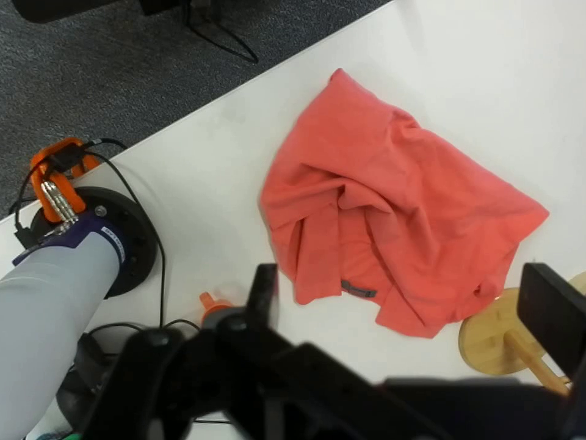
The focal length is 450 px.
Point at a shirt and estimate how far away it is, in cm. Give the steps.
Pixel: (437, 183)
Opposite edges: (341, 294), (442, 139)
Apparent size = √((442 − 341)² + (294 − 139)²) = 185 px
Actual size ≈ 26.9 cm
Depth = focal length × actual size ÷ apparent size = 450 × 26.9 ÷ 185 = 65.4 cm
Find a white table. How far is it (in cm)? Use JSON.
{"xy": [578, 122], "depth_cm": 62.7}
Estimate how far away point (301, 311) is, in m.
0.685
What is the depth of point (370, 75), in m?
0.574
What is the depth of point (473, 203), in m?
0.617
